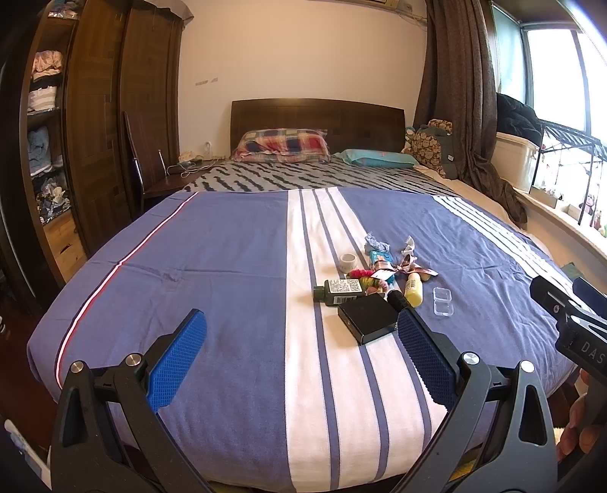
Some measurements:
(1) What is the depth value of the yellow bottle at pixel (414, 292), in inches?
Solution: Close to 13.1 inches.
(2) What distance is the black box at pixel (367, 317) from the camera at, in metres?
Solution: It's 0.301 metres away.
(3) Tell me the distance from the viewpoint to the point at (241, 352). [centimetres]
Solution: Somewhere near 27.0 centimetres.
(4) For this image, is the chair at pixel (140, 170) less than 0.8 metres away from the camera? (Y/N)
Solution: N
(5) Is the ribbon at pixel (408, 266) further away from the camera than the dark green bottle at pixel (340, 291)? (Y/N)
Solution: Y
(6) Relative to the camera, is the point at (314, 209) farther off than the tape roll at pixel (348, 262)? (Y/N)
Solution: Y
